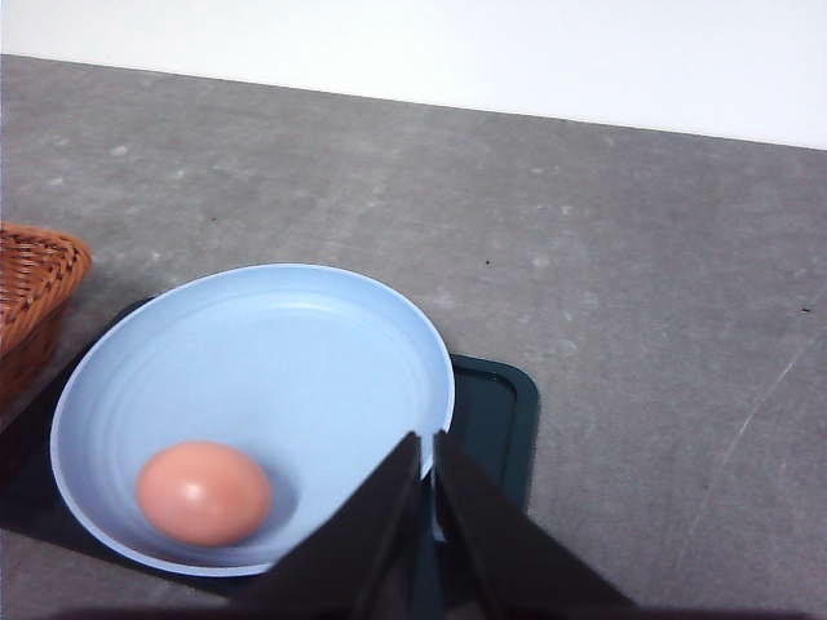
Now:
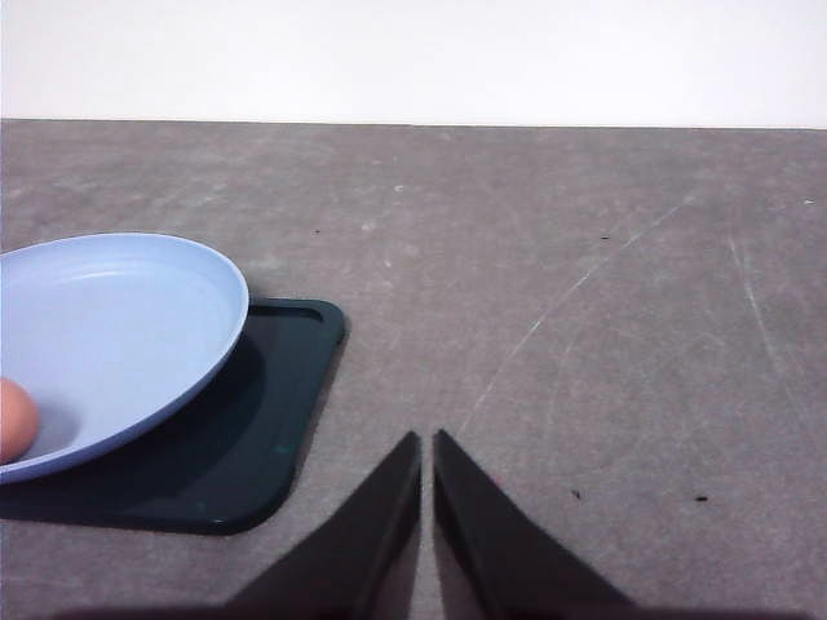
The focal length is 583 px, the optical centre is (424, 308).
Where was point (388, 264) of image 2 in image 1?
[568, 317]
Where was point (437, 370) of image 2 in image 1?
[642, 473]
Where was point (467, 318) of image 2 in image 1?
[665, 405]
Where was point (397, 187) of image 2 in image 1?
[564, 209]
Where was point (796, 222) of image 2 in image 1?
out of view
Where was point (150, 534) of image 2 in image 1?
out of view
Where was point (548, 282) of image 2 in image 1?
[750, 366]
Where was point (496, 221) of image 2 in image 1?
[681, 270]
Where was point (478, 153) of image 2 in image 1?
[648, 168]
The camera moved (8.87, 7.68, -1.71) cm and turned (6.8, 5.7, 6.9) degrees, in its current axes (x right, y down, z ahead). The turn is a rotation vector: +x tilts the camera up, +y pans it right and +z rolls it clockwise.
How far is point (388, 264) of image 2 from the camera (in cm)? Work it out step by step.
In image 1: (568, 317)
Lens distortion: small
Corrected for the turn = (568, 317) rotated by (-6.8, -5.7, -6.9) degrees = (513, 372)
Disparity in x = 513 - 388 = 125 px
Pixels from centre = 513 - 424 = 89 px
Depth = (focal length * move right - pixels from centre * move ahead) / disparity = (583 * 8.87 - 89 * (-1.71)) / 125 = (5171.21 - (-152.19)) / 125 = 5323.4 / 125 = 42.6 cm
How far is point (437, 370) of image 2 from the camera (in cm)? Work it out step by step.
In image 1: (642, 473)
Lens distortion: small
Corrected for the turn = (642, 473) rotated by (-6.8, -5.7, -6.9) degrees = (607, 519)
Disparity in x = 607 - 437 = 170 px
Pixels from centre = 607 - 424 = 183 px
Depth = (focal length * move right - pixels from centre * move ahead) / disparity = (583 * 8.87 - 183 * (-1.71)) / 170 = (5171.21 - (-312.93)) / 170 = 5484.14 / 170 = 32.3 cm
